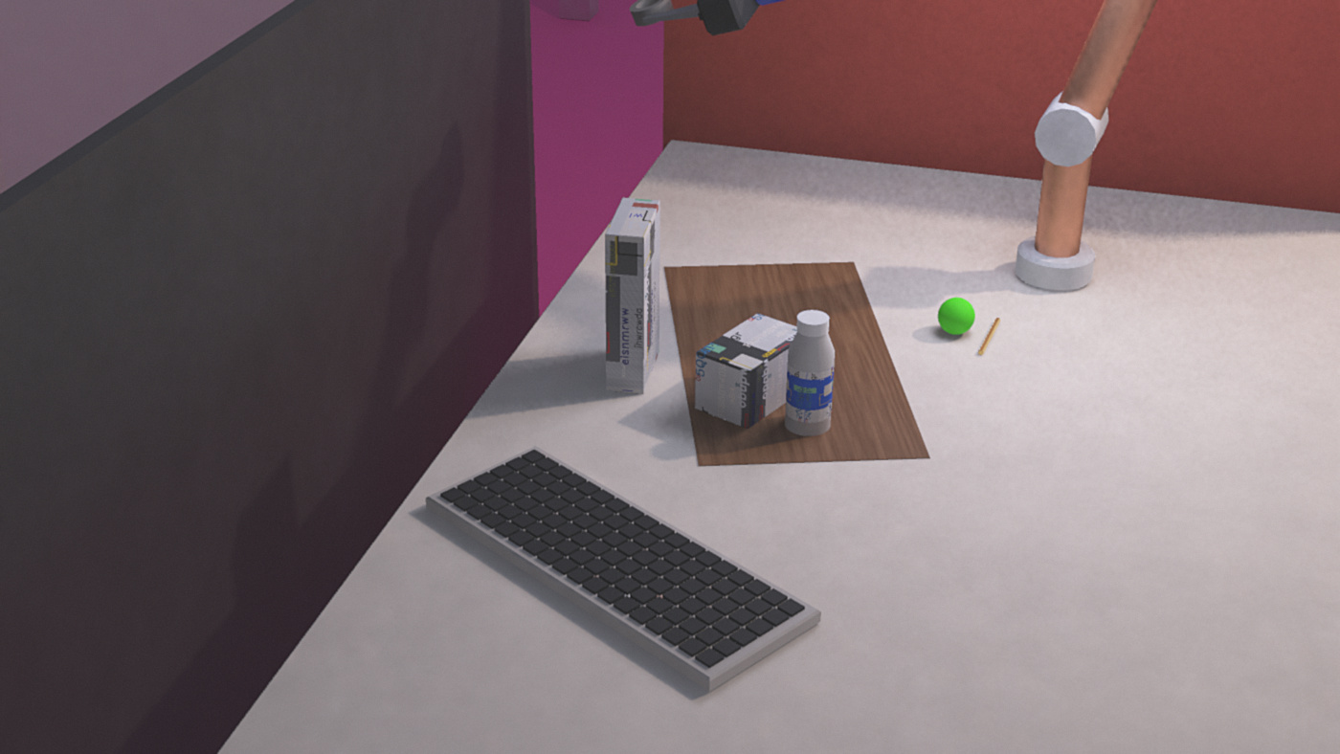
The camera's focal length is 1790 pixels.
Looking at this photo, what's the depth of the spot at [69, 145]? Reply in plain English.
That's 4.09 metres.
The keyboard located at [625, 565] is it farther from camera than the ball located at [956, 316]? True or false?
false
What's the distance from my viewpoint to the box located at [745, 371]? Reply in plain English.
It's roughly 1.71 metres from the lens.
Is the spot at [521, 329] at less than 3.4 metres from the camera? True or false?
true
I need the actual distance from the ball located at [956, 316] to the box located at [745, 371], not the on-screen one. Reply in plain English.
~0.30 metres
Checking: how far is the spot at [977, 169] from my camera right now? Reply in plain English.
Around 2.30 metres.
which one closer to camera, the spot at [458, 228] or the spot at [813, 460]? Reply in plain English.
Closer: the spot at [813, 460]
